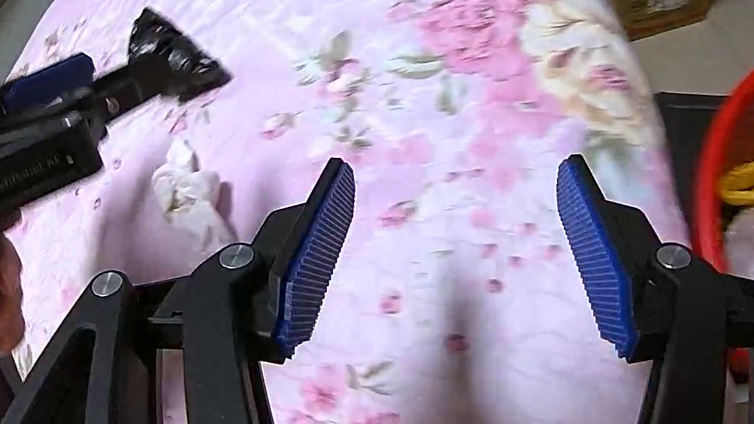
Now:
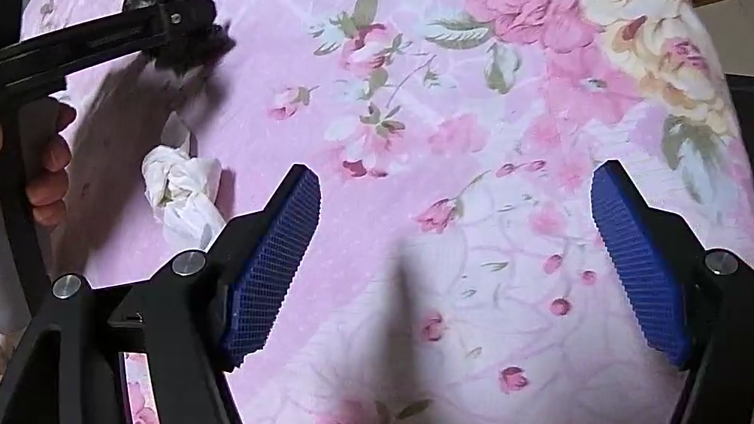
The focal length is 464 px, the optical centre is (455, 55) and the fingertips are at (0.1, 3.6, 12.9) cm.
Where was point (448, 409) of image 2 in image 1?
[404, 369]
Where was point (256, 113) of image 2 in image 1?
[249, 135]
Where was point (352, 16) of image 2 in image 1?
[330, 52]
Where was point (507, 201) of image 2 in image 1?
[452, 202]
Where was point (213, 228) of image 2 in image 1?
[213, 228]
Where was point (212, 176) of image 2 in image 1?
[214, 186]
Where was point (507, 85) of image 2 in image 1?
[454, 108]
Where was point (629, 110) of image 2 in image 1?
[552, 126]
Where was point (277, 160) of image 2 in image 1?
[267, 173]
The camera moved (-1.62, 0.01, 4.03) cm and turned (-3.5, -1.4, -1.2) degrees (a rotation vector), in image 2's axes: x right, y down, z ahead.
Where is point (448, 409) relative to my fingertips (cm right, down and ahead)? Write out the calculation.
Same point in image 1: (404, 369)
Lens distortion: too large to triangulate
Depth by eye ≈ 11.4 cm
Right of the camera ≈ -0.2 cm
Down from the camera ≈ 11.1 cm
Offset = (right, down, depth) - fingertips = (-0.2, 11.1, 11.4) - (0.1, 3.6, 12.9) = (-0.3, 7.5, -1.5) cm
Between the fingers? no
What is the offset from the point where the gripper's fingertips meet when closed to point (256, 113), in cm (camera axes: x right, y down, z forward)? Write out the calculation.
Same point in image 1: (249, 135)
Lens distortion: too large to triangulate
Depth by eye ≈ 21.2 cm
Right of the camera ≈ -9.8 cm
Down from the camera ≈ 2.8 cm
Offset = (right, down, depth) - fingertips = (-9.8, 2.8, 21.2) - (0.1, 3.6, 12.9) = (-9.9, -0.8, 8.3) cm
Between the fingers? no
